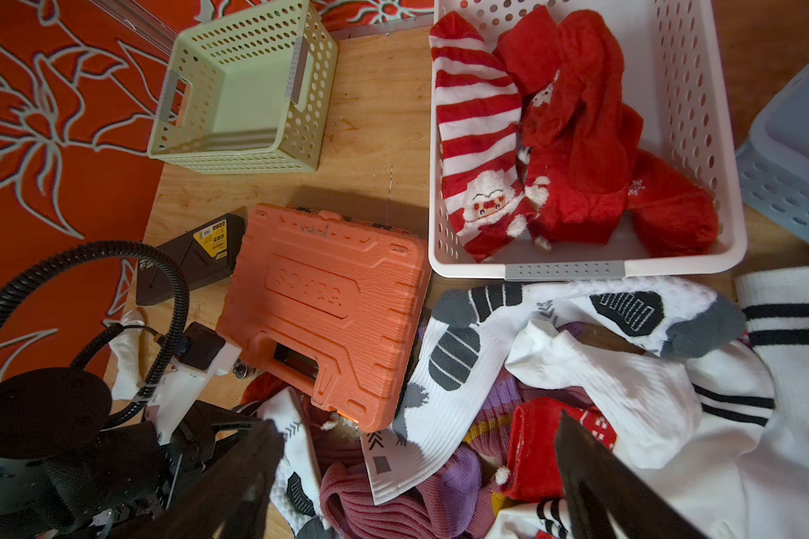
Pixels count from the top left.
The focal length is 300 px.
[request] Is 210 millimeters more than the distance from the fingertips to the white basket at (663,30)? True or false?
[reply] False.
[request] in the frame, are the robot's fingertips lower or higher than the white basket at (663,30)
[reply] The robot's fingertips are lower in the frame.
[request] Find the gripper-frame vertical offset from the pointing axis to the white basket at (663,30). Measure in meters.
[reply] The gripper's vertical error to the white basket at (663,30), expressed in its own frame, is 0.141 meters up.
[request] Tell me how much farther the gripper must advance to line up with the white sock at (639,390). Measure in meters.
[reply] The approach depth from the fingertips to the white sock at (639,390) is about 0.102 meters.
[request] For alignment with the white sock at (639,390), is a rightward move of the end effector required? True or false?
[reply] True.
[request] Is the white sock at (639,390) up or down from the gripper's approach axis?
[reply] For pointing at the white sock at (639,390), the required vertical shift in the gripper's frame is down.
